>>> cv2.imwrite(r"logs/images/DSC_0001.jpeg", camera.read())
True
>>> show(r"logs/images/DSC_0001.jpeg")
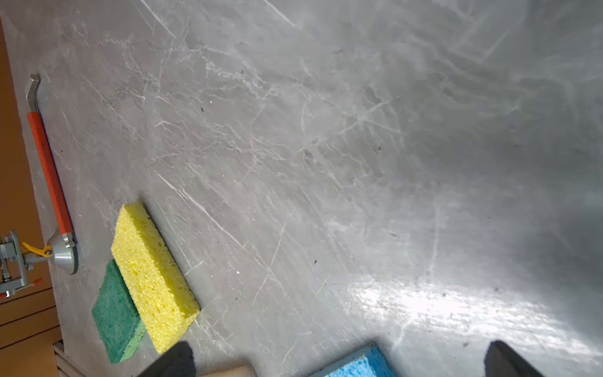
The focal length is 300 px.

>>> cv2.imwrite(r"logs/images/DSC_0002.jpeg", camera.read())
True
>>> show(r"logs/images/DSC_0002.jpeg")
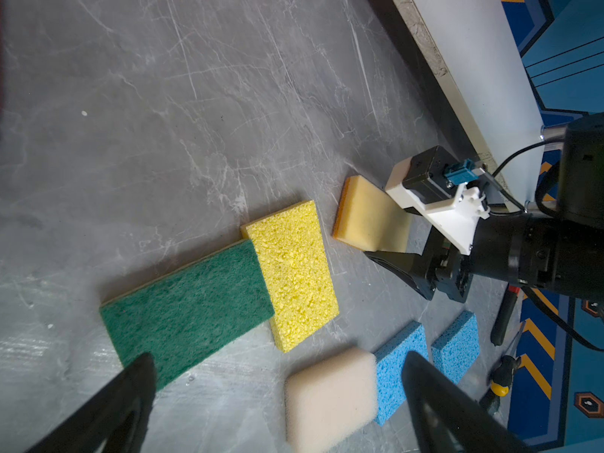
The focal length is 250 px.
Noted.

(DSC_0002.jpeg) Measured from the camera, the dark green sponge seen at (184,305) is 18.0 centimetres away.
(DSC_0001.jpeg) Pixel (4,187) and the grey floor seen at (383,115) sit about 72.2 centimetres from each other.
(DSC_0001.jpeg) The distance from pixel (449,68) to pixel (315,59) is 7.5 centimetres.
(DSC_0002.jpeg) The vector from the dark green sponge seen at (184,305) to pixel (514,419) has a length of 84.2 centimetres.
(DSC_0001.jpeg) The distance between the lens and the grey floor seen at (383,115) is 14.7 centimetres.
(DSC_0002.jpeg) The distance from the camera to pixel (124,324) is 15.8 centimetres.
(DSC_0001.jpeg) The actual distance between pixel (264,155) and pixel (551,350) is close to 18.0 centimetres.
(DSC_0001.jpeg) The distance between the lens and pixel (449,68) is 12.4 centimetres.
